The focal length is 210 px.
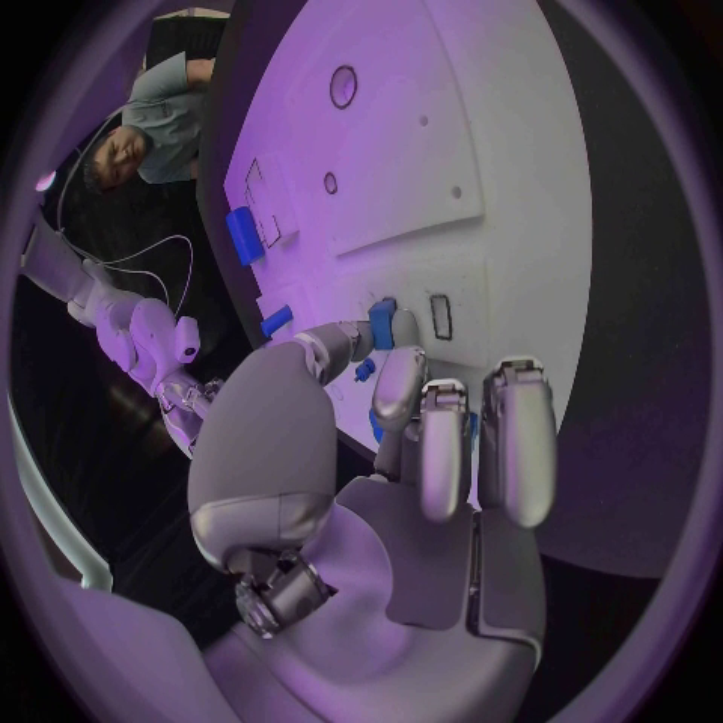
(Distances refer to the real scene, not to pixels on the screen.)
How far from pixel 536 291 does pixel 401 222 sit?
0.257 ft

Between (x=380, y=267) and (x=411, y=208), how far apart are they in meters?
0.04

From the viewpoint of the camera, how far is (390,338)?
0.13 m

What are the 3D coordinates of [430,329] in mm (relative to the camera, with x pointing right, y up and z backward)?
(41, 16, -126)

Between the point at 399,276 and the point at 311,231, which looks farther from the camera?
the point at 311,231

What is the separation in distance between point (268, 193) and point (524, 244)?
0.20 metres

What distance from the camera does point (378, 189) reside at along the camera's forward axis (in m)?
0.10

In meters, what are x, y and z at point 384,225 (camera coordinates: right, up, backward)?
(0.011, 0.065, -0.112)

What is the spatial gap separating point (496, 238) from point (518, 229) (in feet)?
0.04

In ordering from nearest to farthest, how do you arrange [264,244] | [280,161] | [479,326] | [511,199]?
[511,199] → [479,326] → [280,161] → [264,244]

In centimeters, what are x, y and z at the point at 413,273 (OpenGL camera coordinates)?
(2.8, 4.2, -11.6)

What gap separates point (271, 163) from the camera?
0.14 metres

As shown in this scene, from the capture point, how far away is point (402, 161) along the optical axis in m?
0.09

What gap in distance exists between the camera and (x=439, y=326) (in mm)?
121

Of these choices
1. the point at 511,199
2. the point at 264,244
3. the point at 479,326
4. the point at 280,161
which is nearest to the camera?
the point at 511,199

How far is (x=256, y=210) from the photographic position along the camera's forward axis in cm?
18.2

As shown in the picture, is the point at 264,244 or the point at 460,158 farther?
the point at 264,244

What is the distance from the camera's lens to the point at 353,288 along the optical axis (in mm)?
159

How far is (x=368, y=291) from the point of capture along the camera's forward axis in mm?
148

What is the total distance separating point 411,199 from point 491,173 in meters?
0.04

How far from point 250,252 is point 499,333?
266 mm

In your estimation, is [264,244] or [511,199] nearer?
[511,199]

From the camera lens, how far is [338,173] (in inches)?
4.46
